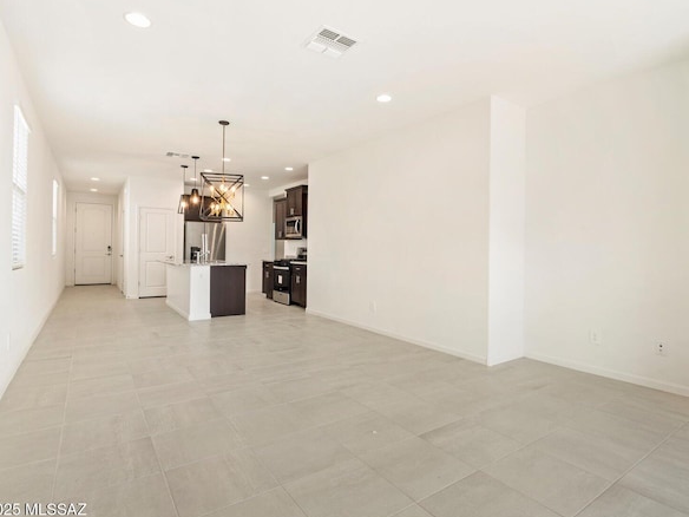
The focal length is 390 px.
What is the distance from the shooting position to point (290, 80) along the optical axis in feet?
12.0

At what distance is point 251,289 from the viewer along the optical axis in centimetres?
1046

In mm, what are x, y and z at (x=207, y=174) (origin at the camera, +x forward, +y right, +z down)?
(7215, -2565, -1580)

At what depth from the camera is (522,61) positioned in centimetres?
320

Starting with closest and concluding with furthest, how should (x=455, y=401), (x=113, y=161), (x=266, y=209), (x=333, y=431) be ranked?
1. (x=333, y=431)
2. (x=455, y=401)
3. (x=113, y=161)
4. (x=266, y=209)

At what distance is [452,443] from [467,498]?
0.52 metres

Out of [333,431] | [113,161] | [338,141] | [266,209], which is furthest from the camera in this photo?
[266,209]

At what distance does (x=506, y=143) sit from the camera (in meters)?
4.10

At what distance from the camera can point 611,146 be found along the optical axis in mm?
3565

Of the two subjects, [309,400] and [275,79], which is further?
[275,79]

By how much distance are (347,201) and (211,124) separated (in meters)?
2.25

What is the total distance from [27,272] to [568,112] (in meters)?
6.04

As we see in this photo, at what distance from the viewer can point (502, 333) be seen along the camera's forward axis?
4.09m

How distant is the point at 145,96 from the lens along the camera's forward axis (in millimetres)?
4069

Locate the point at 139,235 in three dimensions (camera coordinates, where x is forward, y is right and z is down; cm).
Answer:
(895, -471, -54)

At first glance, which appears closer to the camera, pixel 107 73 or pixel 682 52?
pixel 682 52

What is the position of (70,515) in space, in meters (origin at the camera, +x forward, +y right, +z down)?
(1.73, -1.20, 1.12)

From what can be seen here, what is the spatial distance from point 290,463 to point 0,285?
2.61 metres

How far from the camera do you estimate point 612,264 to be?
358 centimetres

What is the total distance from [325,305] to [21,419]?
14.4 ft

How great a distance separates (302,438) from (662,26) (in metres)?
3.73

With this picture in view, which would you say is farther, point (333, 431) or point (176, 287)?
point (176, 287)

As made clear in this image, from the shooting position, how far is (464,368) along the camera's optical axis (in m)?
3.83
